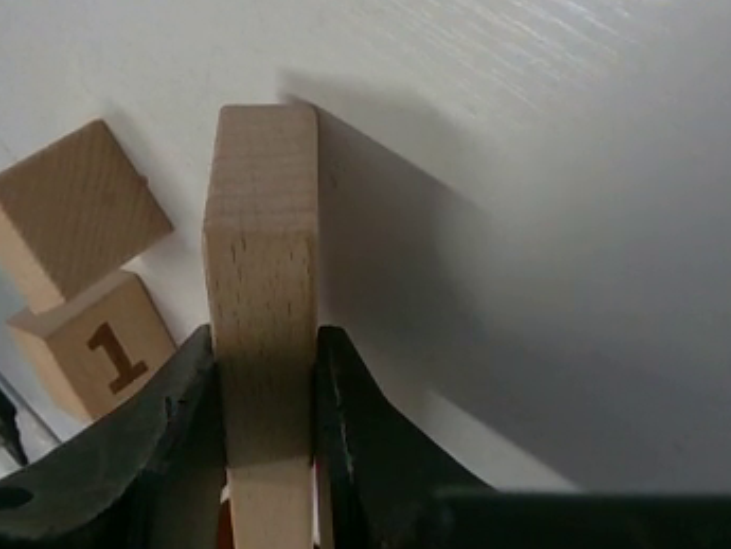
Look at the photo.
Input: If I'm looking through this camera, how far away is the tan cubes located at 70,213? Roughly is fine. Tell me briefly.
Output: About 169 millimeters.
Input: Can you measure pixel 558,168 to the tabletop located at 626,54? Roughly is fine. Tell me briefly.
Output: Looks like 18 millimeters.
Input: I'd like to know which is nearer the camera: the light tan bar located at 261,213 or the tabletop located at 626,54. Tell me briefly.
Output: The tabletop is closer.
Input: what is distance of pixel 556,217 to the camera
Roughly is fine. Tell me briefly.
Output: Depth: 102 millimeters.
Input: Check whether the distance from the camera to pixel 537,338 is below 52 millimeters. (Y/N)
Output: N.
